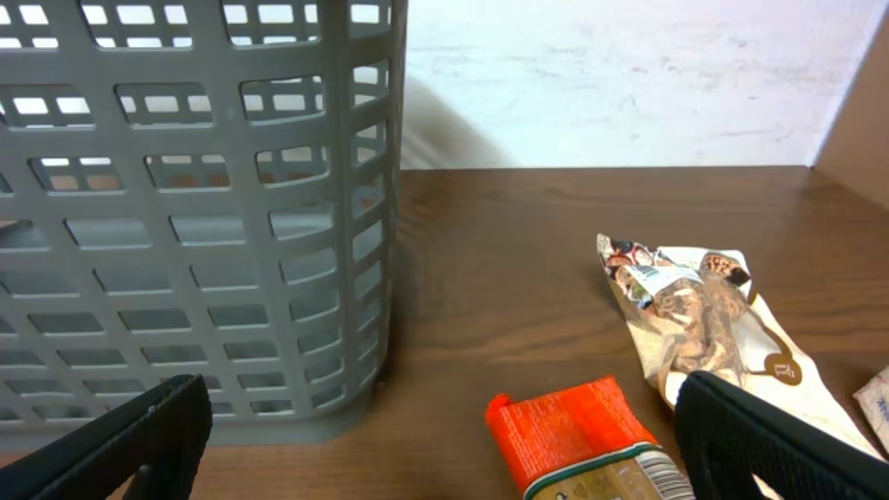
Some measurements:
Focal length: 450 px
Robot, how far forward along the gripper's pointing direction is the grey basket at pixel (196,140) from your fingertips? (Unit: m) About 0.070 m.
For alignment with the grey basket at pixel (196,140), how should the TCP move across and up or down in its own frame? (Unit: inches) The gripper should go 3.0 in to the left and 1.7 in up.
